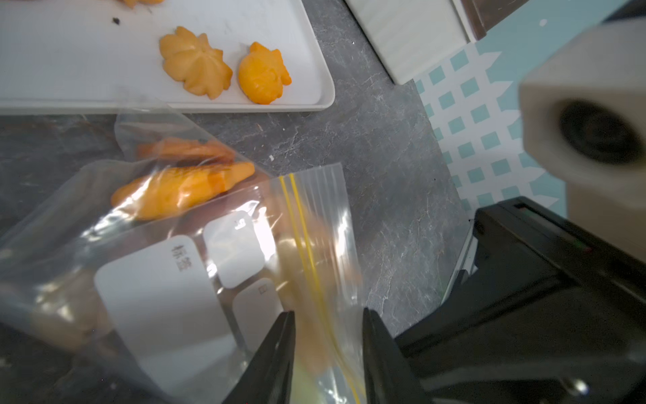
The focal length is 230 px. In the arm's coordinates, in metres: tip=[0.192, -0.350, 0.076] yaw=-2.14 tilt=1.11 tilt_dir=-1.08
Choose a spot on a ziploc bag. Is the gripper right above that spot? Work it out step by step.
Ziploc bag: at (180, 289)
Where the gripper would land: (253, 318)
Gap right in the image ≈ -0.050 m
Gap up in the image ≈ 0.012 m
Image right, in the arm's axes = (cos(yaw), sin(yaw)) = (cos(-2.14), sin(-2.14)) = (-0.539, -0.842)
Image up, in the arm's axes = (-sin(yaw), cos(yaw)) = (0.842, -0.539)
Move = gap right × image right + gap up × image up = -0.050 × (-0.539, -0.842) + 0.012 × (0.842, -0.539) = (0.037, 0.036) m
Target = tip + move = (0.192, -0.350) + (0.037, 0.036) = (0.229, -0.314) m
Distance to move = √(0.037² + 0.036²) = 0.052 m
Lined up (within 0.02 m)? 0.052 ≥ 0.02, so no
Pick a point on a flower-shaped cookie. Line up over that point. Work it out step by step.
Flower-shaped cookie: at (193, 65)
Where the gripper would land: (253, 318)
Gap right in the image ≈ -0.066 m
Gap up in the image ≈ 0.136 m
Image right, in the arm's axes = (cos(yaw), sin(yaw)) = (cos(-2.14), sin(-2.14)) = (-0.539, -0.842)
Image up, in the arm's axes = (-sin(yaw), cos(yaw)) = (0.842, -0.539)
Move = gap right × image right + gap up × image up = -0.066 × (-0.539, -0.842) + 0.136 × (0.842, -0.539) = (0.150, -0.018) m
Target = tip + move = (0.192, -0.350) + (0.150, -0.018) = (0.342, -0.368) m
Distance to move = √(0.150² + (-0.018)²) = 0.151 m
Lined up already (within 0.02 m)? 0.151 ≥ 0.02, so no
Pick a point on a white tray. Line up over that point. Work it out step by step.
White tray: at (70, 56)
Where the gripper would land: (253, 318)
Gap right in the image ≈ -0.111 m
Gap up in the image ≈ 0.109 m
Image right, in the arm's axes = (cos(yaw), sin(yaw)) = (cos(-2.14), sin(-2.14)) = (-0.539, -0.842)
Image up, in the arm's axes = (-sin(yaw), cos(yaw)) = (0.842, -0.539)
Move = gap right × image right + gap up × image up = -0.111 × (-0.539, -0.842) + 0.109 × (0.842, -0.539) = (0.152, 0.035) m
Target = tip + move = (0.192, -0.350) + (0.152, 0.035) = (0.344, -0.315) m
Distance to move = √(0.152² + 0.035²) = 0.156 m
Lined up already (within 0.02 m)? 0.156 ≥ 0.02, so no
